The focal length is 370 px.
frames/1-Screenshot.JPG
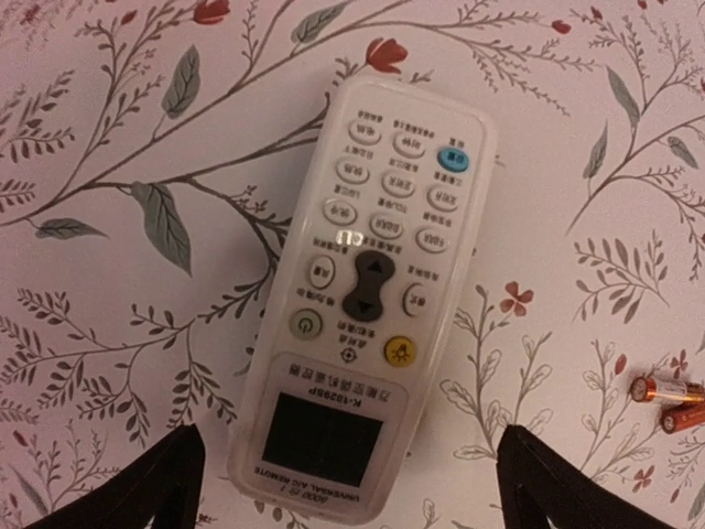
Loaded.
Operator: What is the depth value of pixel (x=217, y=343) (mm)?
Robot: 118 mm.
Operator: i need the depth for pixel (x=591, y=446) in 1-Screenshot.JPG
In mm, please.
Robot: 115 mm.
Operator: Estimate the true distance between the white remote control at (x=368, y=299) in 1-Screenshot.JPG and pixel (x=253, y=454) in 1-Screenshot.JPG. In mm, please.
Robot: 56 mm.
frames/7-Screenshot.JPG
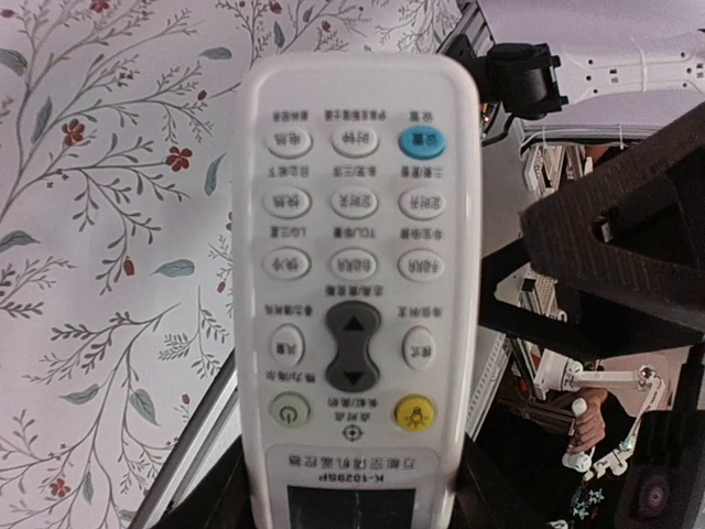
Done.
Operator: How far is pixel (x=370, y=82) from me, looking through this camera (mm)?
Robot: 64 mm.
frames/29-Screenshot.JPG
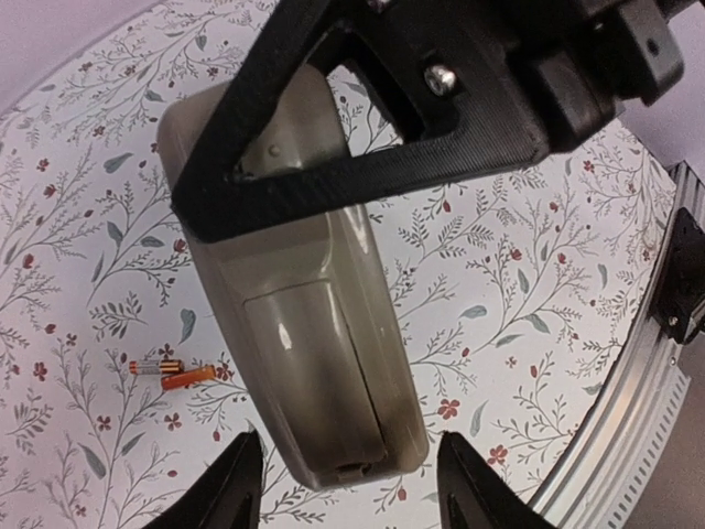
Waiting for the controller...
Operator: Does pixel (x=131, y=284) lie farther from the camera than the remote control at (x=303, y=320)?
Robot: Yes.
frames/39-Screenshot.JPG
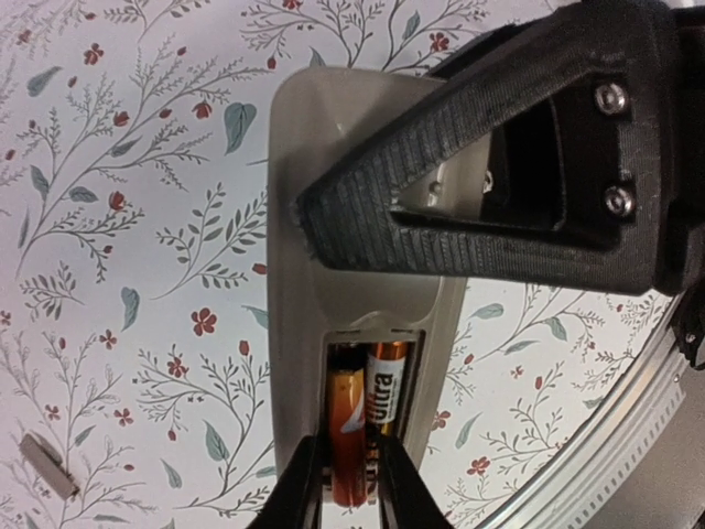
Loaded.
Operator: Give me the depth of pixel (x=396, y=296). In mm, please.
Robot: 81 mm.
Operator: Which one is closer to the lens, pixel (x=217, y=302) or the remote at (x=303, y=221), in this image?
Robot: The remote at (x=303, y=221).
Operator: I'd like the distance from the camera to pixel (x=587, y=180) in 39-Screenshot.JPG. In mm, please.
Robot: 69 mm.
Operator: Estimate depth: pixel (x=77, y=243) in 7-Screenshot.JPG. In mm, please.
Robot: 184 mm.
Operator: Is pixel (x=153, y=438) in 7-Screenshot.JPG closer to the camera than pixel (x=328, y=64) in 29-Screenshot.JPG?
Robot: No.
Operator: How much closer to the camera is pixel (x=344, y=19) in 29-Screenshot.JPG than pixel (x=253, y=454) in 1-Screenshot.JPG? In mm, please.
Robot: 25 mm.
